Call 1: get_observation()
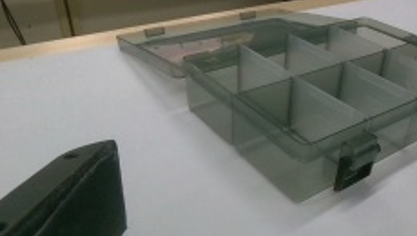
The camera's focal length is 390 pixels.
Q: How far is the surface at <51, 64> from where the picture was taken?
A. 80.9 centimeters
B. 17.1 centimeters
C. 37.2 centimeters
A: C.
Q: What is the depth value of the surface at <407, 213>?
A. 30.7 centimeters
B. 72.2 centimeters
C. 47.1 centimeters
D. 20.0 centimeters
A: D.
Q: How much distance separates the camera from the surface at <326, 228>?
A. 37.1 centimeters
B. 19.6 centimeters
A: B.
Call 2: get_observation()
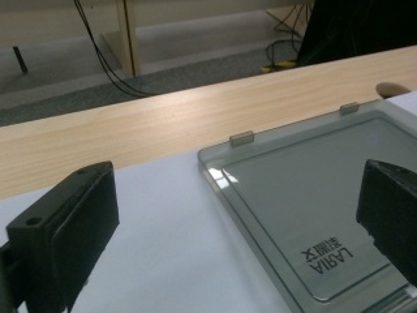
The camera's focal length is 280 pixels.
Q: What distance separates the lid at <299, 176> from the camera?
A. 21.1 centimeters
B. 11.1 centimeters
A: A.
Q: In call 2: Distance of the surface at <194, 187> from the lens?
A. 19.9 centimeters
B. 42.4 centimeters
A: A.
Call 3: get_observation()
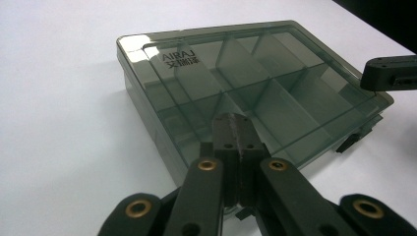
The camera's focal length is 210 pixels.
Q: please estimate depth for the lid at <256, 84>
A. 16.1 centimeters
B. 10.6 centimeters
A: A.
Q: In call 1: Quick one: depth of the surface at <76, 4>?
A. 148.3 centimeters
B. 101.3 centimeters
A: A.
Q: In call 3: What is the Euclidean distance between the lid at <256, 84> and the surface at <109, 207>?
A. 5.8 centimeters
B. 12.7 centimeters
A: B.
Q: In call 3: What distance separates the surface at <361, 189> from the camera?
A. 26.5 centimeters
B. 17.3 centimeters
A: B.
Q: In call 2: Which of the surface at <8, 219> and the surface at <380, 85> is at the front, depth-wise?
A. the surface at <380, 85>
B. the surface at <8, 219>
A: B.
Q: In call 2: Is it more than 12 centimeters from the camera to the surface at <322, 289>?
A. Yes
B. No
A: A.
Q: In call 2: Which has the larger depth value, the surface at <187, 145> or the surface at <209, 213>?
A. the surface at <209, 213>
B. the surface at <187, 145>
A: B.
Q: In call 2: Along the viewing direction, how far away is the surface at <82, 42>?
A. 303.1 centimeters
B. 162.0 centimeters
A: B.
